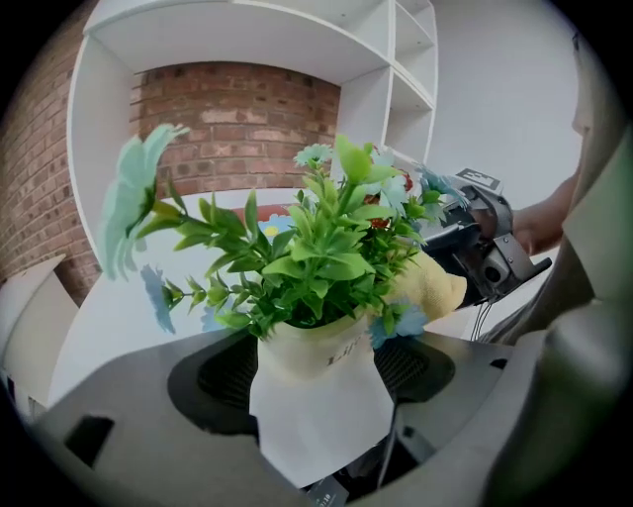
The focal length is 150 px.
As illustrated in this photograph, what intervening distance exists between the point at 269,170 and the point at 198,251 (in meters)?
0.41

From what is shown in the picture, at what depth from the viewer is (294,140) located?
505mm

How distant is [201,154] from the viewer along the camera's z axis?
377 mm

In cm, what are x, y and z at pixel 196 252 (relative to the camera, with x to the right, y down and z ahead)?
(-25.8, 0.0, 26.7)

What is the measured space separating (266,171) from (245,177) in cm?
8.2

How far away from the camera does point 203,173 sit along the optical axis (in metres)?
0.41

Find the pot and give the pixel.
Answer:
(317, 417)

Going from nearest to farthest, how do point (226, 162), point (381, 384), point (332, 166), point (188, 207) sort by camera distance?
point (381, 384) → point (188, 207) → point (226, 162) → point (332, 166)

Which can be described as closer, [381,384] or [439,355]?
[439,355]

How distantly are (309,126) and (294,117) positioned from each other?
70 mm

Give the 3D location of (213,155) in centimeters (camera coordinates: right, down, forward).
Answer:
(-35.8, -33.0, 39.9)

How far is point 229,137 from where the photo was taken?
0.39 m

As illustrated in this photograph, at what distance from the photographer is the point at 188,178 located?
392 mm

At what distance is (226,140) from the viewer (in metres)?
0.39

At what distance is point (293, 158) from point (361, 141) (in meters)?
0.28

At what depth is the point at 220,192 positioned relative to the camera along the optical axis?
0.41 meters

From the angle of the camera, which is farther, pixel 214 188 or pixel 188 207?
pixel 214 188

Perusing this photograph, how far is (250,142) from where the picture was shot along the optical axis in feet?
1.43
